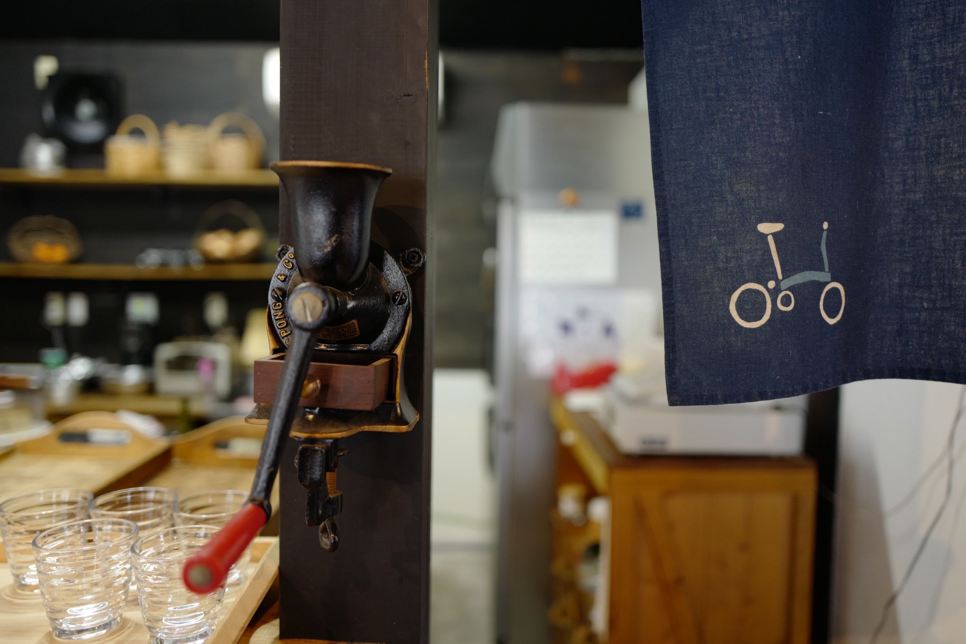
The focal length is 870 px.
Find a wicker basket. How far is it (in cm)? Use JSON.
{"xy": [43, 240], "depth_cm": 249.4}
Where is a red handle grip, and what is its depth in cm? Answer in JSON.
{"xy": [223, 549], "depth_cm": 64.0}
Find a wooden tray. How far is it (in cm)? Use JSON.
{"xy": [216, 461], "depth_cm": 135.8}
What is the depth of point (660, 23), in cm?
83.9
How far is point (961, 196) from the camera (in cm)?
87.3
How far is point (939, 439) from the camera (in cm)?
117.3
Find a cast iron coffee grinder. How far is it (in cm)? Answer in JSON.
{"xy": [323, 349], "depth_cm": 79.5}
